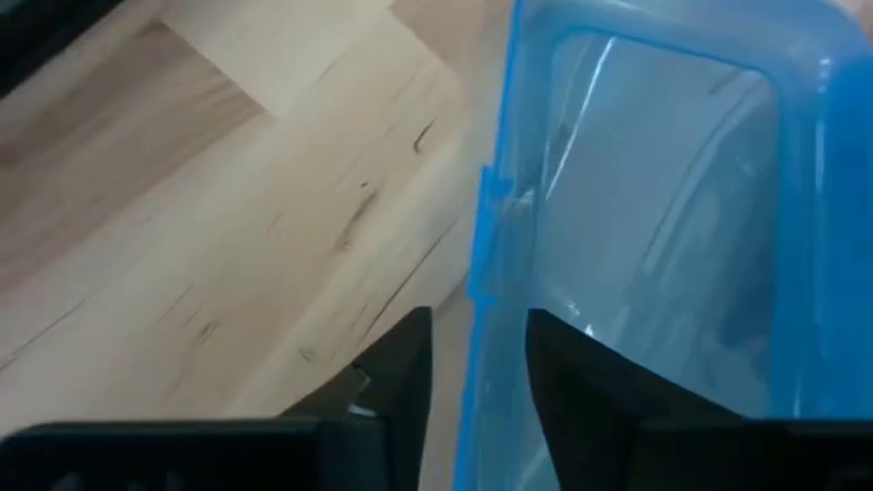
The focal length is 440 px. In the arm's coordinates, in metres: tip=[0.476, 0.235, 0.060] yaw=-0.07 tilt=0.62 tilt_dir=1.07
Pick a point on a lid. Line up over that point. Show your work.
Lid: pixel (655, 217)
Where the gripper would land: (440, 330)
Error right in the picture: about 0.083 m
Error up in the picture: about 0.042 m
Picture right, in the arm's axes = (cos(yaw), sin(yaw)) = (cos(-0.07), sin(-0.07)) = (0.998, -0.070)
Picture up, in the arm's axes = (-sin(yaw), cos(yaw)) = (0.070, 0.998)
Move = error right * picture right + error up * picture up = 0.083 * (0.998, -0.070) + 0.042 * (0.070, 0.998) = (0.086, 0.036) m
New position = tip + move = (0.476, 0.235) + (0.086, 0.036) = (0.562, 0.271) m
Distance to move = sqrt(0.086^2 + 0.036^2) = 0.093 m
Lined up before the move (within 0.02 m)? 0.093 >= 0.02, so no
